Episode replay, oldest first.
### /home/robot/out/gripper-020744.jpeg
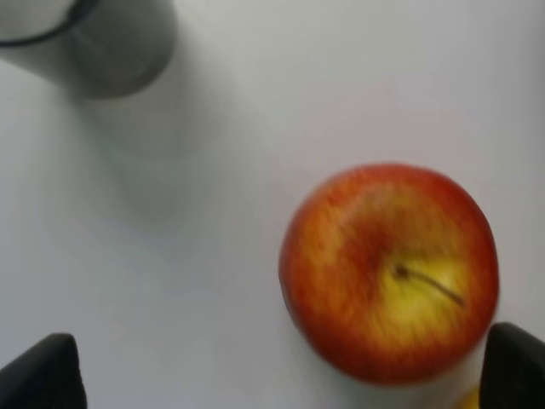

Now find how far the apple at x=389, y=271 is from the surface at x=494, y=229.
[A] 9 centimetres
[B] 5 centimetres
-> [A] 9 centimetres
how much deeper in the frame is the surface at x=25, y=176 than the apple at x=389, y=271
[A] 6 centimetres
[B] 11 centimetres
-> [A] 6 centimetres
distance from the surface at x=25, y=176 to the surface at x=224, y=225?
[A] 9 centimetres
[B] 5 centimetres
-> [A] 9 centimetres
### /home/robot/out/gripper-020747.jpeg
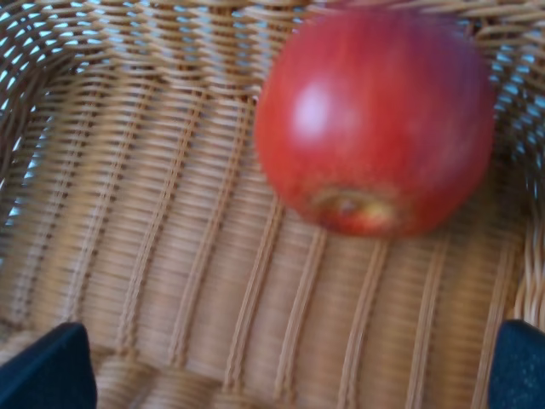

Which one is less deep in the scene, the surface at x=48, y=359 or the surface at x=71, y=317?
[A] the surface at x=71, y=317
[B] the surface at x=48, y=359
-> [B] the surface at x=48, y=359
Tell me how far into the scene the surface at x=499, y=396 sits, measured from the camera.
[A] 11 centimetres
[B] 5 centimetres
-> [A] 11 centimetres
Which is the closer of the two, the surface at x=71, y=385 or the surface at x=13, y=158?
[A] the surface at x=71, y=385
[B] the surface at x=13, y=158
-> [A] the surface at x=71, y=385
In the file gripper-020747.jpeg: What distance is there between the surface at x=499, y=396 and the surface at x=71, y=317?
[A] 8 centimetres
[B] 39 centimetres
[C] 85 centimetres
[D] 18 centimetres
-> [D] 18 centimetres
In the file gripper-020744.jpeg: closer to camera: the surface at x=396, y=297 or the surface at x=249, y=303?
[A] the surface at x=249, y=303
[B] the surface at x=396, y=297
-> [B] the surface at x=396, y=297
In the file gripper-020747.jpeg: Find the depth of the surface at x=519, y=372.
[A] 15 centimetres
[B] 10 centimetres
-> [B] 10 centimetres
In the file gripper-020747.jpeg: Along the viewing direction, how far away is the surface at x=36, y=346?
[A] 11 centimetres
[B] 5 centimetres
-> [A] 11 centimetres
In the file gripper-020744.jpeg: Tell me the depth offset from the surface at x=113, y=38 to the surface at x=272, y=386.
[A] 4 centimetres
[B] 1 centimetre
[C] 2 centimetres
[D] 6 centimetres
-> [D] 6 centimetres
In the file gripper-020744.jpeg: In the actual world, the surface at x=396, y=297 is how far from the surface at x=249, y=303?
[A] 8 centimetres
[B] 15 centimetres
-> [A] 8 centimetres
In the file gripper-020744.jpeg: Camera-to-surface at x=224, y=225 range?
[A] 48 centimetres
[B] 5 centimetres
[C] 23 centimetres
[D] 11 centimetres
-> [C] 23 centimetres
